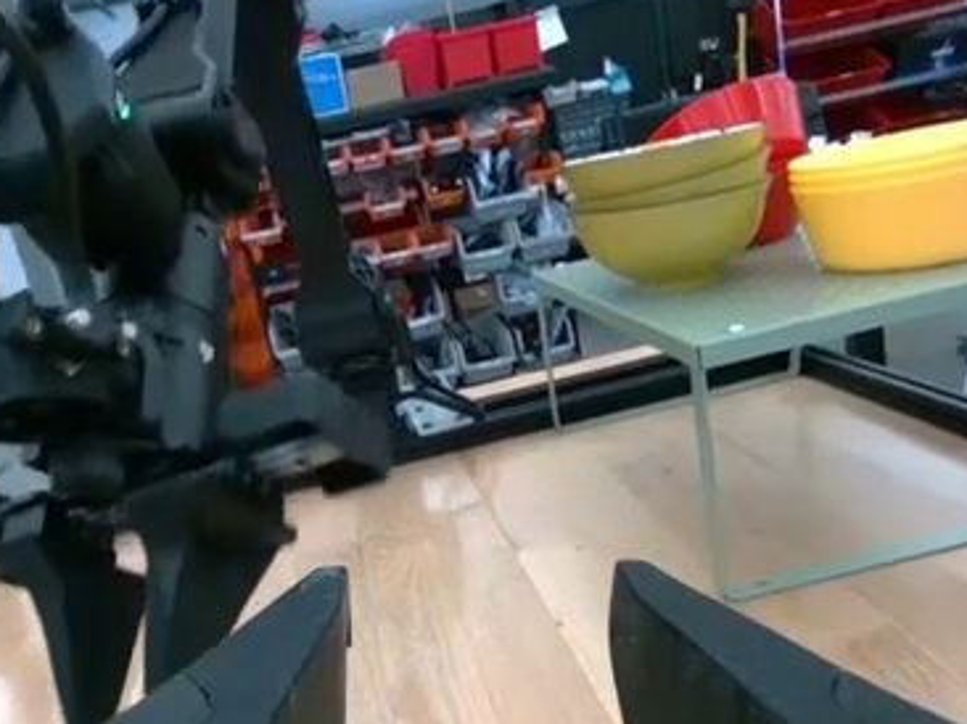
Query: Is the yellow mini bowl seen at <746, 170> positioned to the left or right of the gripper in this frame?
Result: Right.
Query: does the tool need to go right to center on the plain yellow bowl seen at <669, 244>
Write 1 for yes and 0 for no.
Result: 1
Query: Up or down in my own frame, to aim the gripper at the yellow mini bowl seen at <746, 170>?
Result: Up.
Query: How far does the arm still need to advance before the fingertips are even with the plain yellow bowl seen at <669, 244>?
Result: ~39.4 centimeters.
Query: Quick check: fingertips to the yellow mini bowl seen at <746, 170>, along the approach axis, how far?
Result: ~38.9 centimeters.
